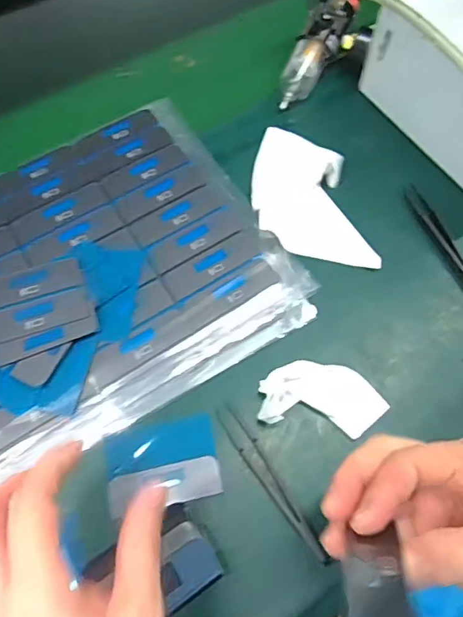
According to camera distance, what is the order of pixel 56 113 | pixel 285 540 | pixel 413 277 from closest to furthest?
pixel 285 540 → pixel 413 277 → pixel 56 113

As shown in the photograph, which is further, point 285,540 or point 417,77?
point 417,77

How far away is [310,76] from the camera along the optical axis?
445mm

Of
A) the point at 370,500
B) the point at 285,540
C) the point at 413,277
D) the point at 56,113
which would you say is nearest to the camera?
the point at 370,500

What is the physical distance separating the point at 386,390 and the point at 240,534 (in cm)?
13.6

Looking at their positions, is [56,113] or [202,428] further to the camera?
[56,113]

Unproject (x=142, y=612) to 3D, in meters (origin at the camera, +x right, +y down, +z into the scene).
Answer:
(-0.036, 0.123, 0.219)

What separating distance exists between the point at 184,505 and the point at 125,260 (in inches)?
6.77

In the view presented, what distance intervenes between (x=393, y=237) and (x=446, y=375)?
11.3cm

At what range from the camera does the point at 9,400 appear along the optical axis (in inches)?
13.19

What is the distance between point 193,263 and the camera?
0.38 m

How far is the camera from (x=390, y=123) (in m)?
0.44

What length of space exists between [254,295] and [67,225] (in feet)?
0.51

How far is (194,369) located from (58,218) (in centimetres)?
16.4

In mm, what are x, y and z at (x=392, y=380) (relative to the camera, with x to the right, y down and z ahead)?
(115, 51, 357)

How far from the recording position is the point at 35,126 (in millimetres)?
478

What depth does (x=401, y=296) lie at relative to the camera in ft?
1.24

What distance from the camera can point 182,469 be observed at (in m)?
0.34

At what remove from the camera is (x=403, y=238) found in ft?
1.29

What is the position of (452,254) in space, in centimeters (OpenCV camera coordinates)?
(17.4, -4.2, 38.4)

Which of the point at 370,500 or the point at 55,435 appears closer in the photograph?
the point at 370,500

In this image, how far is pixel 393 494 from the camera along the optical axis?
0.750 ft

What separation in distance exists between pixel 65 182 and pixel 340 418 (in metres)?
0.28
